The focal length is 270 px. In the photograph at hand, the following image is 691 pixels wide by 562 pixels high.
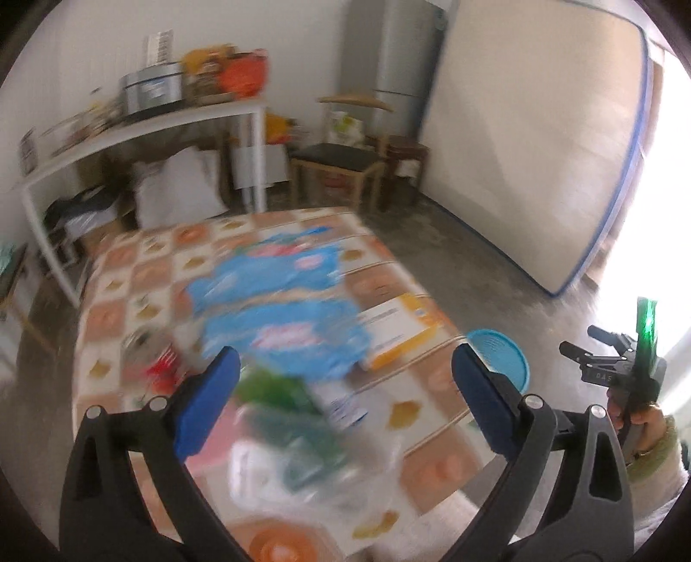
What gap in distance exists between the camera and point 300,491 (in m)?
0.21

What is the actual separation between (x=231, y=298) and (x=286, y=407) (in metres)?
0.15

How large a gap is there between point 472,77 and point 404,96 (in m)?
0.58

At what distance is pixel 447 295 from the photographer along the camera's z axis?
3.824 ft

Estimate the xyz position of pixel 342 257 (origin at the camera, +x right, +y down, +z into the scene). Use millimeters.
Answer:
(-10, -36, 510)

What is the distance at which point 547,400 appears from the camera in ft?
2.48

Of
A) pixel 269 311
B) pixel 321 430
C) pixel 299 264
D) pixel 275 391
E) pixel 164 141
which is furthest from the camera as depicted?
pixel 164 141

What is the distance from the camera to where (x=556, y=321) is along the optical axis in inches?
42.79

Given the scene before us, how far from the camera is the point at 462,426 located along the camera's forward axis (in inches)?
10.80

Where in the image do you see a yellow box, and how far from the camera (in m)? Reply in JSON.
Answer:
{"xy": [397, 329], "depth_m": 0.352}

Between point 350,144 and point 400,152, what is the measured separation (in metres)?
0.56

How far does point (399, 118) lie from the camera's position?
1791 millimetres

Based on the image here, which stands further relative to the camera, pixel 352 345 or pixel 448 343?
pixel 448 343

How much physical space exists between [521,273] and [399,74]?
5.321 ft

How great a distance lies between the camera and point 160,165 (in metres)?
1.12

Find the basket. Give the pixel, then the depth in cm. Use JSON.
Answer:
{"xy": [501, 350], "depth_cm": 73.4}

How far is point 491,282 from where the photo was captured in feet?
4.17

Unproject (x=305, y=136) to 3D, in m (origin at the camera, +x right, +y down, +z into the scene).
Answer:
(-0.322, -1.072, 1.823)

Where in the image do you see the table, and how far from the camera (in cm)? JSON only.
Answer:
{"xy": [436, 467], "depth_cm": 23.5}

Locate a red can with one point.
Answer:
(151, 359)

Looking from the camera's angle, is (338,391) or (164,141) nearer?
(338,391)
